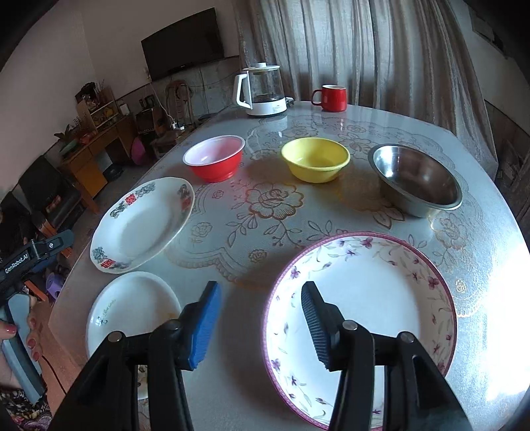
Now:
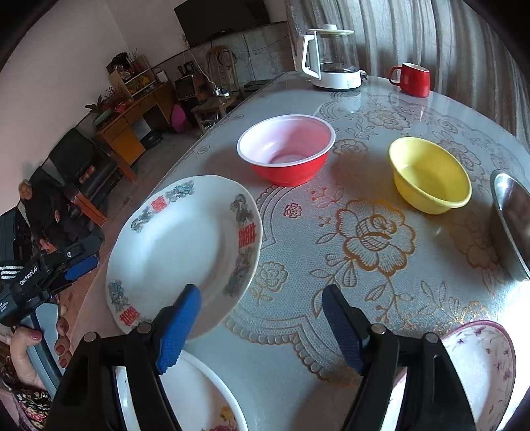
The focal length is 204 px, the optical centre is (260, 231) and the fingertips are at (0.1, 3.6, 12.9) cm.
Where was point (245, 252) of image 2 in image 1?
[183, 212]
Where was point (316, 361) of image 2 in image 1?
[232, 273]
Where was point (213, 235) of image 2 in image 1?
[166, 213]
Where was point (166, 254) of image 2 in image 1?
[134, 229]
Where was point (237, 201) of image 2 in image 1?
[181, 188]
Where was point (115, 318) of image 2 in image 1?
[97, 266]
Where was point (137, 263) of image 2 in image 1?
[114, 235]
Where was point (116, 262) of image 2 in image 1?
[99, 237]
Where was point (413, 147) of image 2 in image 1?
[305, 143]
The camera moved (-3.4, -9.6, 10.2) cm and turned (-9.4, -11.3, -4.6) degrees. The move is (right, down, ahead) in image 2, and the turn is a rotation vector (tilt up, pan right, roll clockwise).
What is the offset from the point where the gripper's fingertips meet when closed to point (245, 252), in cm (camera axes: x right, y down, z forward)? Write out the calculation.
In image 1: (183, 212)
Lens distortion: small
With the camera's turn undone = (183, 212) rotated by (9.4, 11.3, 4.6) degrees = (228, 175)
Parallax in y = 175 - 252 = -77 px
Pixels from centre = 175 - 231 = -56 px
Depth = (focal length * move down - pixels from centre * move ahead) / parallax = (204 * (-9.6) - (-56) * 10.2) / (-77) = (-1958.4 - (-571.2)) / (-77) = -1387.2 / (-77) = 18.0 cm
Right of the camera = (x - centre x) * depth / focal length = (245 - 260) * 18.0 / 204 = -1.3 cm
Down from the camera = (y - centre y) * depth / focal length = (252 - 231) * 18.0 / 204 = 1.9 cm
Offset = (right, down, depth) - fingertips = (-1.3, 1.9, 18.0) - (0.1, 3.6, 12.9) = (-1.4, -1.7, 5.1) cm
Between the fingers? no
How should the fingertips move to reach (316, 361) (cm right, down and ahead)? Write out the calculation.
In image 1: (232, 273)
Lens distortion: too large to triangulate
Depth by eye ≈ 13.7 cm
Right of the camera ≈ 4.6 cm
Down from the camera ≈ 10.6 cm
Offset = (right, down, depth) - fingertips = (4.6, 10.6, 13.7) - (0.1, 3.6, 12.9) = (4.5, 7.0, 0.8) cm
Between the fingers? no
